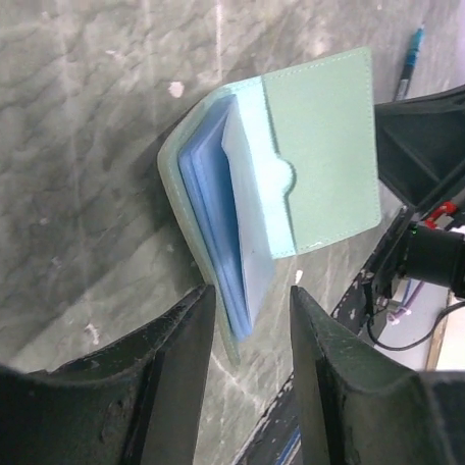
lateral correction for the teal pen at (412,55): 13.1 cm to the right
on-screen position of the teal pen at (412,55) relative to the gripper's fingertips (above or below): above
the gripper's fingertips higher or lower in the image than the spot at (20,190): lower
